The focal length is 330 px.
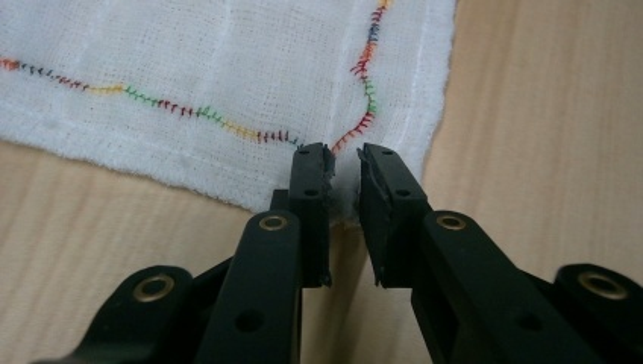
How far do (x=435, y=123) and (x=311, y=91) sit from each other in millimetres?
49

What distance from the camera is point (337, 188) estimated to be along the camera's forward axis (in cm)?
10.3

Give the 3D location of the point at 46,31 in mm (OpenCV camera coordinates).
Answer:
(-108, -59, 128)

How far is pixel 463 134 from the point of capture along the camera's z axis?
12.4cm

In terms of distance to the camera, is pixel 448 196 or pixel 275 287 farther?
pixel 448 196

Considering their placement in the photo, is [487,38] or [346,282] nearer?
[346,282]

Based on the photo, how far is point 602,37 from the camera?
0.145m

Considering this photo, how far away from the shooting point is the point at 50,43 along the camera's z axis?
0.414 ft

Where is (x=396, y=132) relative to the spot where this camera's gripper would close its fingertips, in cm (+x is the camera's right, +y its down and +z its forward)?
(2.1, -1.3, 0.7)

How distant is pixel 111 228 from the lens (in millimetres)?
105

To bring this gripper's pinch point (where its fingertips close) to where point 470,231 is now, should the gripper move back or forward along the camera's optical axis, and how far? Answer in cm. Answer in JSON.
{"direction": "back", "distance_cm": 3.9}

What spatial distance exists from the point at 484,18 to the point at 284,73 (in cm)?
9.3

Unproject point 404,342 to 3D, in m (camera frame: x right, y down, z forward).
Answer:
(0.025, 0.048, 0.099)

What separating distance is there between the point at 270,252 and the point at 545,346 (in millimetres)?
45

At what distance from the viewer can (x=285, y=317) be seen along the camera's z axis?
49mm

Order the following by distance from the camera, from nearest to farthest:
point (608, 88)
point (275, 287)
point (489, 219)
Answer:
point (275, 287), point (489, 219), point (608, 88)

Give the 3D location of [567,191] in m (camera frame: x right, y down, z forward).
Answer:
(0.090, 0.003, 0.119)

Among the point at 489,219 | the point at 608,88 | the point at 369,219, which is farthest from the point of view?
the point at 608,88

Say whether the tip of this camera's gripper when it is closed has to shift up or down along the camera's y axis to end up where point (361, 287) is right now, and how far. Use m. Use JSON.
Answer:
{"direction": "down", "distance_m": 0.038}

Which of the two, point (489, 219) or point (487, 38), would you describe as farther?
point (487, 38)

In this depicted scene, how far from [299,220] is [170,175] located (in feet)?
0.203

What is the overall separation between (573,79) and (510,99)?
0.104 ft

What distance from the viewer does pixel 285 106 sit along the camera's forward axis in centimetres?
12.2

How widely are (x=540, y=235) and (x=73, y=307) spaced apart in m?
0.151

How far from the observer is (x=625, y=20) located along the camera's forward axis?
14.9cm

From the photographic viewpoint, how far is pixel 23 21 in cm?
12.9

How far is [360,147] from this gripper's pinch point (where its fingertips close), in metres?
0.011
